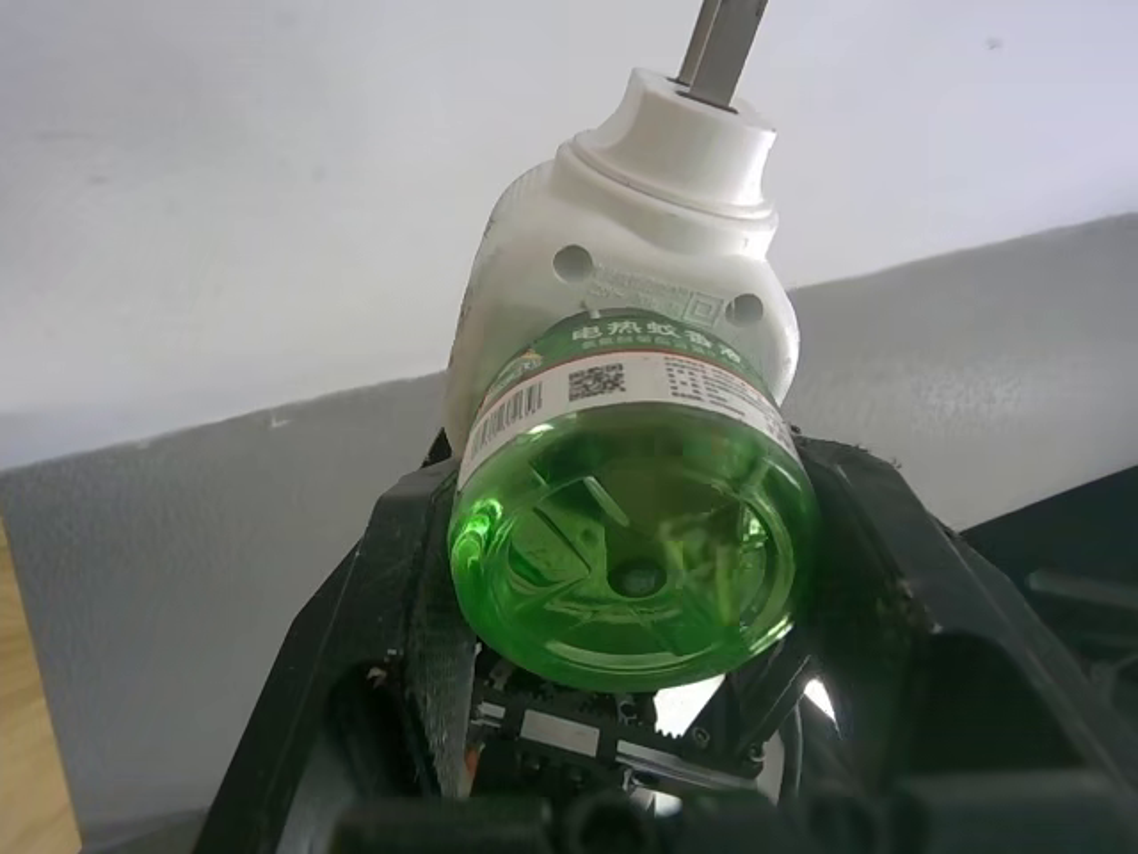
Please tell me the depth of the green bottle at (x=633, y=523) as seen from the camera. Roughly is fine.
It's roughly 3 inches from the lens.
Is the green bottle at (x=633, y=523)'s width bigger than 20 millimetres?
Yes.
